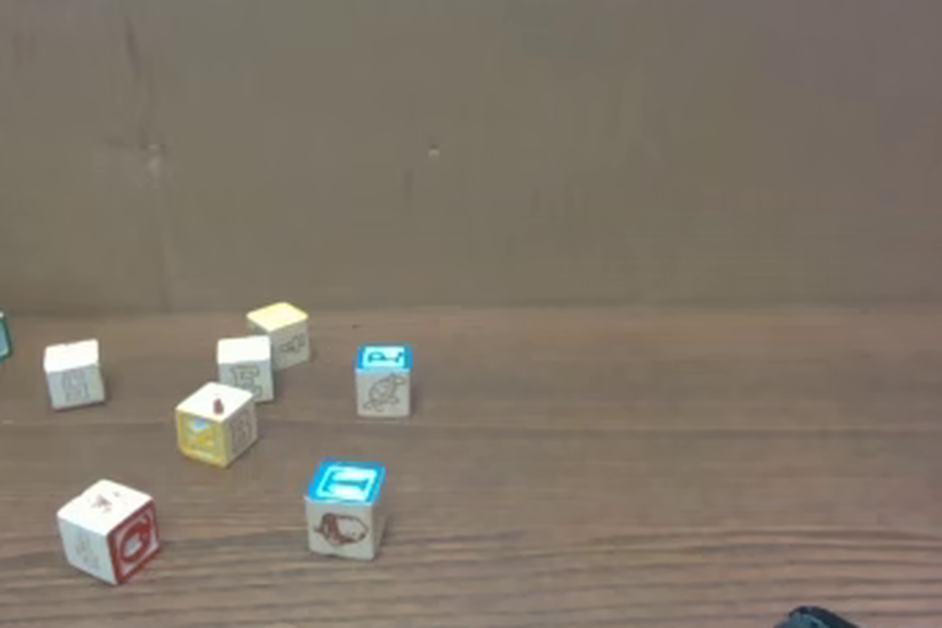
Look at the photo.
On a mirror-reversed display of this view, which side of the bee cube at (x=342, y=509) would the wooden cube at (x=107, y=522) show up on, left or right?
right
Which piece, right or left, would the wooden cube at (x=107, y=522) land in if the picture were sliced top to bottom at a point between the wooden cube at (x=107, y=522) and the bee cube at (x=342, y=509)?
left
